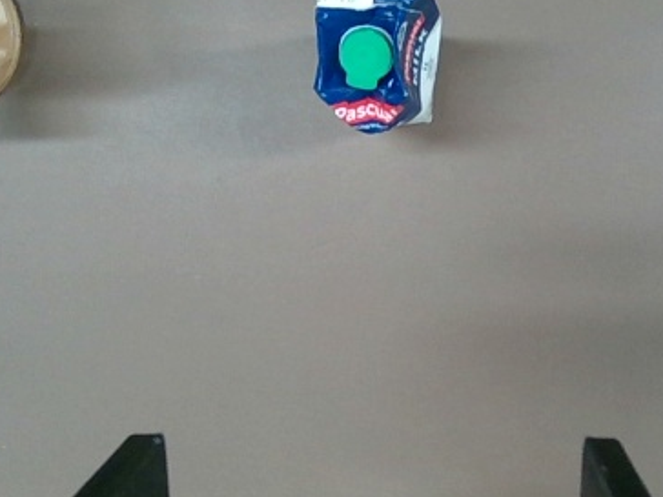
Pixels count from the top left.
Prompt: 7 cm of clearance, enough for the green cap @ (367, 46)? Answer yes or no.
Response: Yes

